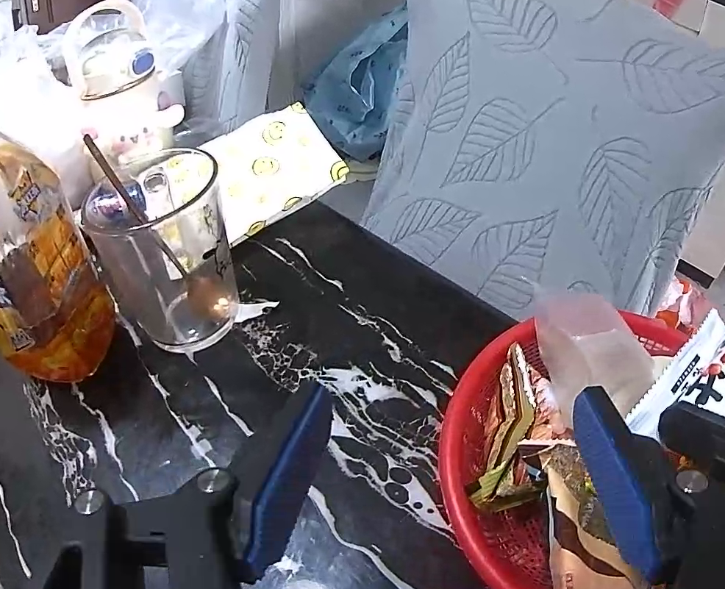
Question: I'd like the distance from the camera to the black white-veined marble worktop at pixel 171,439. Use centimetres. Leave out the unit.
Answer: 24.5

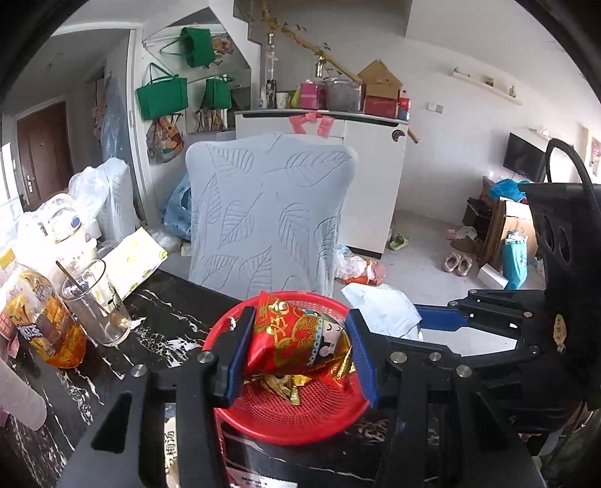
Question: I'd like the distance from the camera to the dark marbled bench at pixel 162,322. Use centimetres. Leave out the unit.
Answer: 29.4

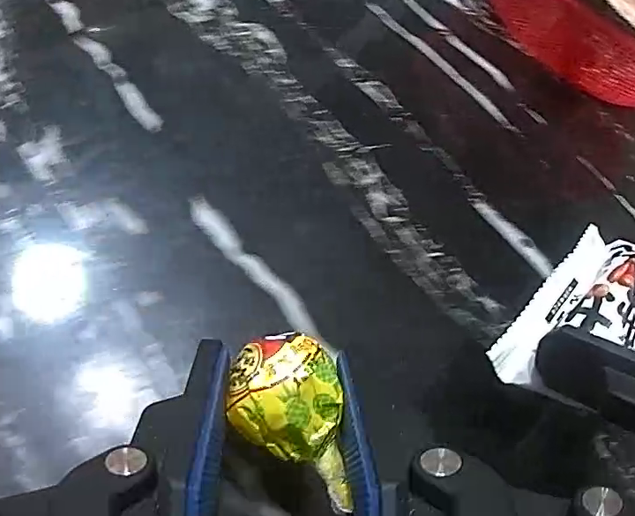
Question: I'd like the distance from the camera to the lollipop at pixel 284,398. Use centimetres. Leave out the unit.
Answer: 10.6

